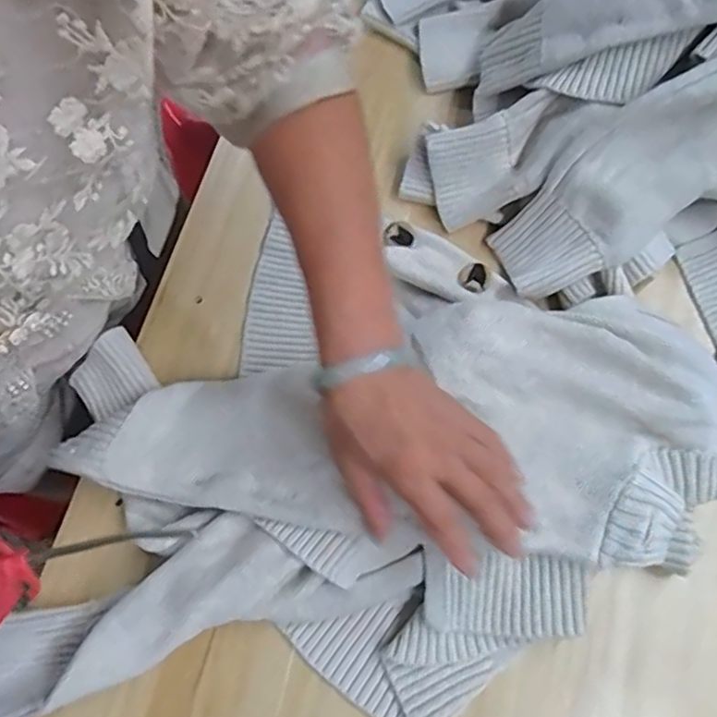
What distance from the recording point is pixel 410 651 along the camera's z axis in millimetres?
442

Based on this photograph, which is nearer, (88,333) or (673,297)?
(88,333)

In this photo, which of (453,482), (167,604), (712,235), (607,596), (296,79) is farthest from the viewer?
(712,235)

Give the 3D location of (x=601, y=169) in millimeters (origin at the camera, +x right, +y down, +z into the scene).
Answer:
(190, -148, 491)

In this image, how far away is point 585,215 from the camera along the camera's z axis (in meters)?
0.51

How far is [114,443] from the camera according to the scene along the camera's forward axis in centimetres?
46.6

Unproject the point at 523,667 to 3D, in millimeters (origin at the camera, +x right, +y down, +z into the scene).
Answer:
(118, 222, 457)

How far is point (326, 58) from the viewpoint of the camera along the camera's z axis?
0.35 metres

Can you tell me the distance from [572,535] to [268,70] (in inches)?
13.53

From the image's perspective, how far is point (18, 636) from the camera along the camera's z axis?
45.8cm

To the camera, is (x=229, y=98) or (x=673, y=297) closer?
(x=229, y=98)

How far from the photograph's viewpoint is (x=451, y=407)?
40.5cm

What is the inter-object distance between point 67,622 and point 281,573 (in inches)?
6.52

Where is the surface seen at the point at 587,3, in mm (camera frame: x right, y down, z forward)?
(183, -285, 502)

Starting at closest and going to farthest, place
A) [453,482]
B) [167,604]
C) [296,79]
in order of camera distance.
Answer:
1. [296,79]
2. [453,482]
3. [167,604]

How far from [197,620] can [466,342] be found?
0.26m

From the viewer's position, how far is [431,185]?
0.57 m

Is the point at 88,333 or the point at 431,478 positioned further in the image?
the point at 88,333

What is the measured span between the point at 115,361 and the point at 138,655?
220mm

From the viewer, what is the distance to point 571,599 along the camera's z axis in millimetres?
429

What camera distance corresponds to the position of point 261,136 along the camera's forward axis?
0.37 metres

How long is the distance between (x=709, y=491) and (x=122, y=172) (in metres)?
0.43

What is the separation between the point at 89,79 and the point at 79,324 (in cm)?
24.0
